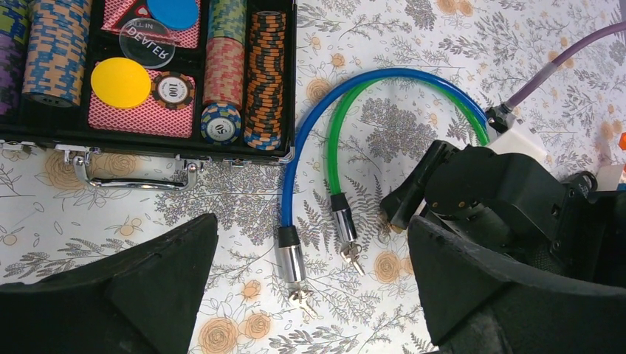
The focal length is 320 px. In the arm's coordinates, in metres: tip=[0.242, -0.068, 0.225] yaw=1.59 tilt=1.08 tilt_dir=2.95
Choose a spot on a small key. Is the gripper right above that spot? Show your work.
Small key: pixel (298, 296)
Where the gripper would land: (241, 227)
Gap right in the image: about 0.067 m
Gap up in the image: about -0.077 m
Image right, in the arm's axes = (cos(yaw), sin(yaw)) = (cos(1.59), sin(1.59)) = (-0.019, 1.000)
Image up, in the arm's axes = (-sin(yaw), cos(yaw)) = (-1.000, -0.019)
Move = gap right * image right + gap up * image up = 0.067 * (-0.019, 1.000) + (-0.077) * (-1.000, -0.019) = (0.076, 0.068) m
Goal = tip + move = (0.242, -0.068) + (0.076, 0.068) = (0.318, 0.000) m
Distance to move = sqrt(0.076^2 + 0.068^2) = 0.102 m
Lined up (within 0.02 m)? 0.102 >= 0.02, so no
